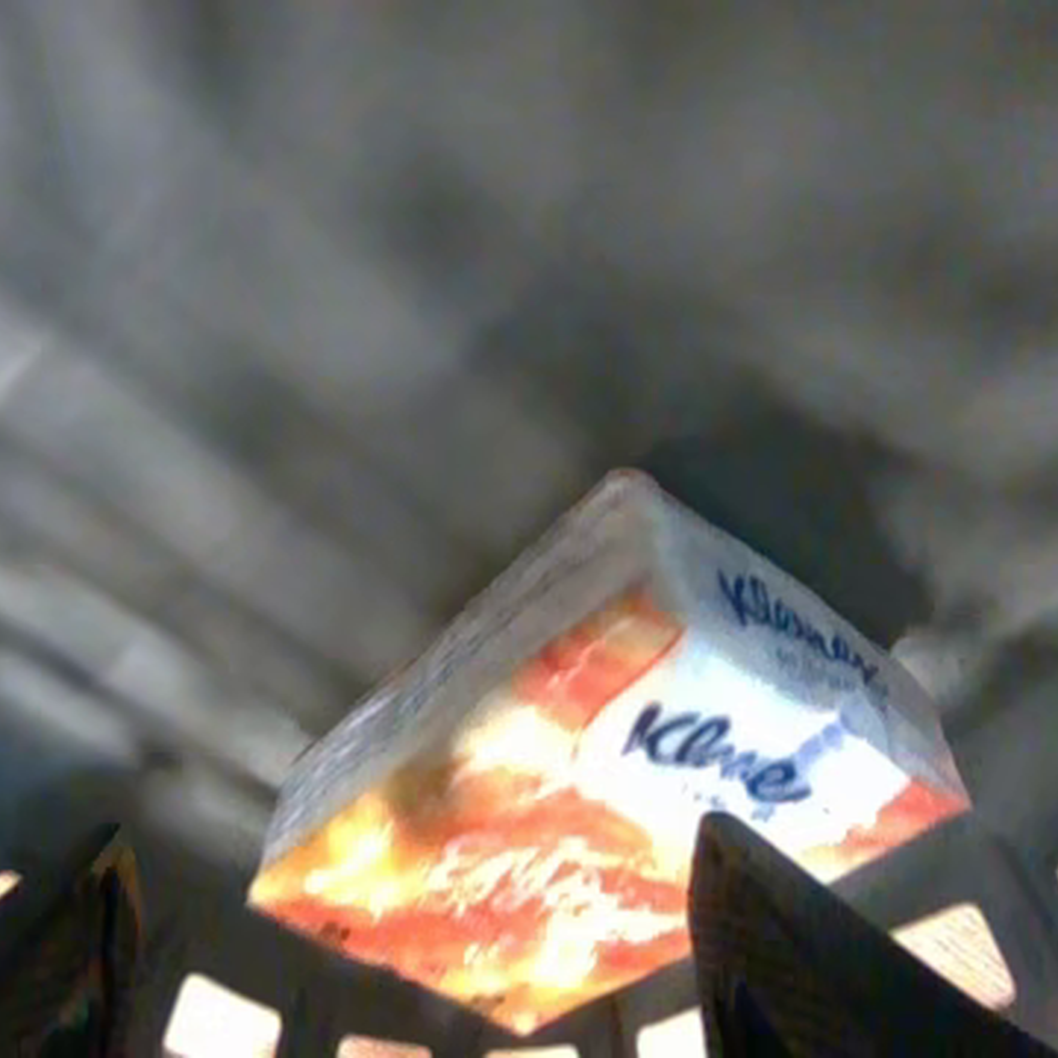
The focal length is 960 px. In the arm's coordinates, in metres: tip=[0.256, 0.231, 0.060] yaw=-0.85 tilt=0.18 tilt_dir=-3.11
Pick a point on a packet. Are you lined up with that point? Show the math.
Packet: at (648, 692)
Going straight down, the gripper lands at: (428, 750)
Error right in the picture ≈ 0.022 m
Error up in the picture ≈ 0.015 m
Picture right, in the arm's axes = (cos(yaw), sin(yaw)) = (cos(-0.85), sin(-0.85)) = (0.660, -0.751)
Picture up, in the arm's axes = (-sin(yaw), cos(yaw)) = (0.751, 0.660)
Move = error right × picture right + error up × picture up = 0.022 × (0.660, -0.751) + 0.015 × (0.751, 0.660) = (0.026, -0.007) m
New position = tip + move = (0.256, 0.231) + (0.026, -0.007) = (0.282, 0.224) m
Length of the move = √(0.026² + (-0.007)²) = 0.027 m
Lined up (within 0.02 m)? 0.027 ≥ 0.02, so no
